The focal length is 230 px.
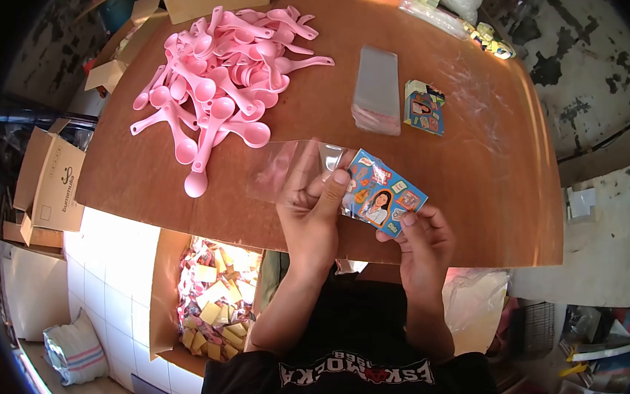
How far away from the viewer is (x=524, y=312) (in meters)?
0.647

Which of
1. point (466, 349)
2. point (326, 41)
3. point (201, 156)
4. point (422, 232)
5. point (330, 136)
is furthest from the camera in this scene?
point (466, 349)

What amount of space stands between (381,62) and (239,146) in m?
0.302

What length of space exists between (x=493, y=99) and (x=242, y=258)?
102.7 centimetres

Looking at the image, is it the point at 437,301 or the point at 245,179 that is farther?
the point at 245,179

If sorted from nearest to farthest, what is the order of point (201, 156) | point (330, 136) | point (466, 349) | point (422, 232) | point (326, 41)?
point (422, 232), point (201, 156), point (330, 136), point (326, 41), point (466, 349)

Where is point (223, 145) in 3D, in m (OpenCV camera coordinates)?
(-0.132, -0.074, 0.302)

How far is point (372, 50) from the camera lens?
37.3 cm

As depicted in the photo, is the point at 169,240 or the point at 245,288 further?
the point at 245,288

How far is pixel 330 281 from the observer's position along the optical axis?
536mm

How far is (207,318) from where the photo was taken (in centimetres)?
78.8

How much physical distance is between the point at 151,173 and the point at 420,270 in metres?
0.390

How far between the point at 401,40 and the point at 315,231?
46.7 centimetres

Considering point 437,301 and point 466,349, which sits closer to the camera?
point 437,301

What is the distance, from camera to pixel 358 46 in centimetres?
37.2

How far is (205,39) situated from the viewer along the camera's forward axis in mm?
259

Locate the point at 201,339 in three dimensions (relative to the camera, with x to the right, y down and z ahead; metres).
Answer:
(-0.531, 0.634, 0.787)

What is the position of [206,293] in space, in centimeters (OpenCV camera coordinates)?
(-46.3, 40.0, 81.7)

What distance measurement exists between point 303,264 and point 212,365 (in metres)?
0.252

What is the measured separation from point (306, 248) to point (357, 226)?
9.4 cm

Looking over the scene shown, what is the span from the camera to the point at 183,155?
0.282 m

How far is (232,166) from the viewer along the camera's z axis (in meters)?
0.297

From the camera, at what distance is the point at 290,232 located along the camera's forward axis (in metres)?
0.228
